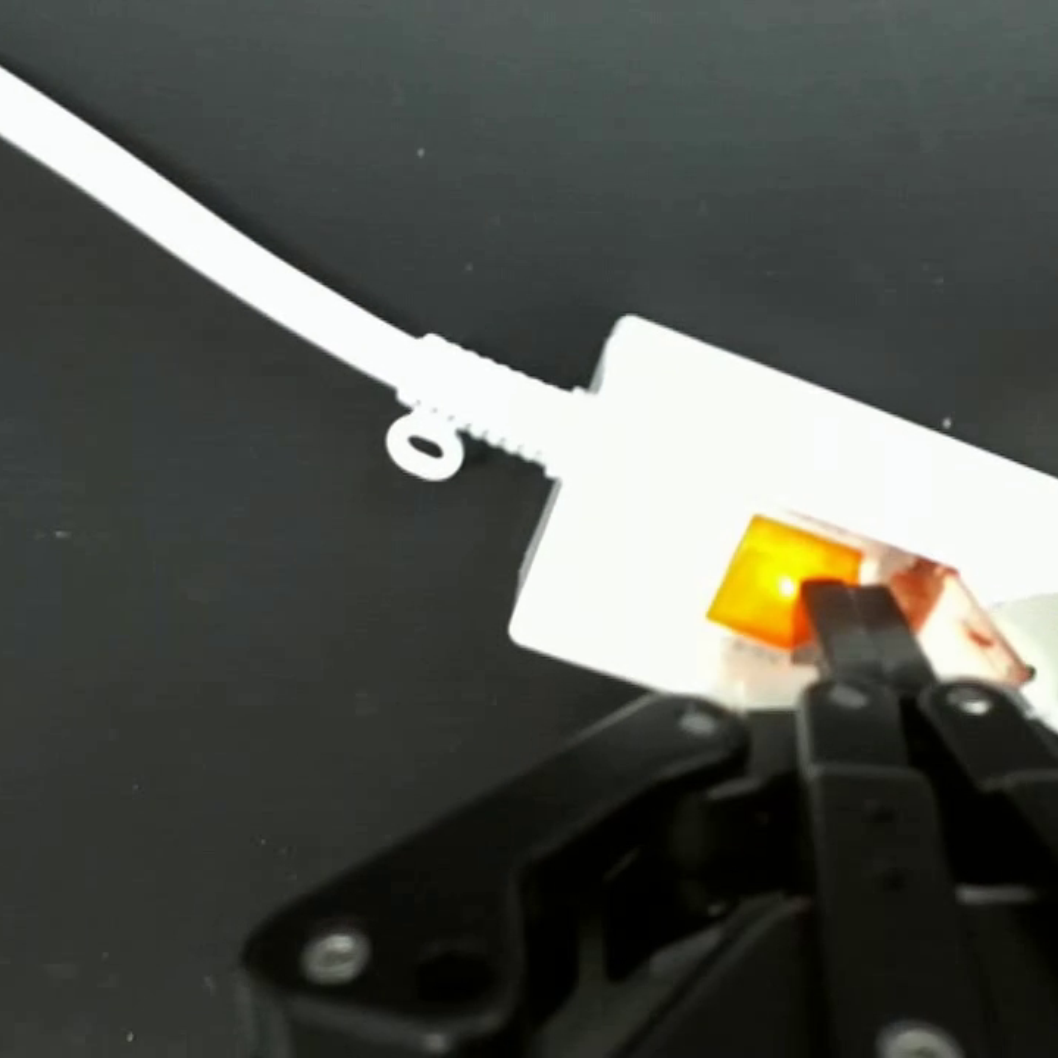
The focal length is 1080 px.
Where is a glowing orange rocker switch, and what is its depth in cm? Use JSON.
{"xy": [767, 579], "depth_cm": 16.7}
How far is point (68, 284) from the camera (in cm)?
19.0
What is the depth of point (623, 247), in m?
0.185
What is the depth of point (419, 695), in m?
0.229
